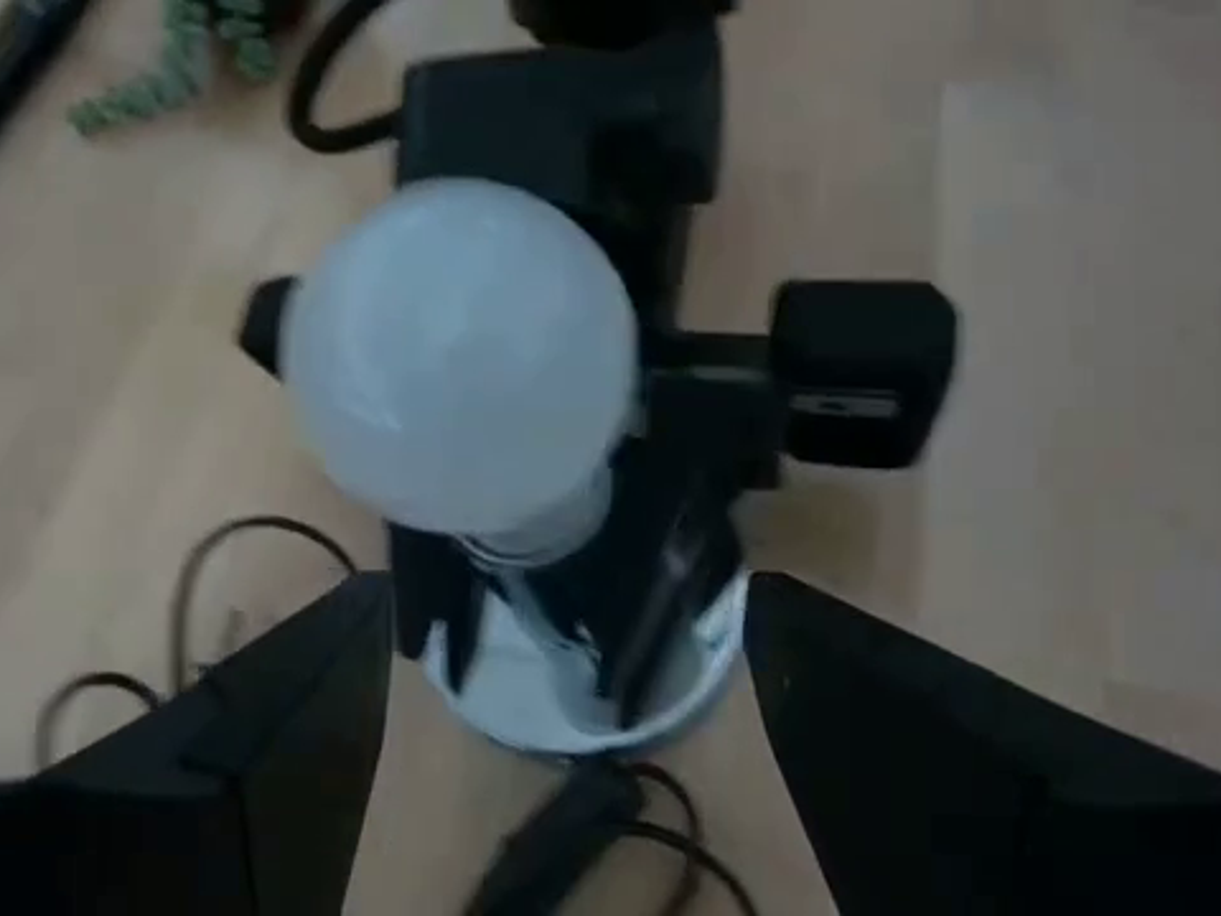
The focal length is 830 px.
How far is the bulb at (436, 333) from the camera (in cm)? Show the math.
Actual size ≈ 5.1 cm
Endpoints: (341, 238), (589, 486)
Size in the image = √((589 − 341)² + (486 − 238)²) = 351 px
Depth = focal length × actual size / size in the image = 830 × 5.1 / 351 = 12.1 cm
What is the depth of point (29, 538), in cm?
32.1
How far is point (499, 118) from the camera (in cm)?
17.0
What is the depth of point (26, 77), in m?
0.476
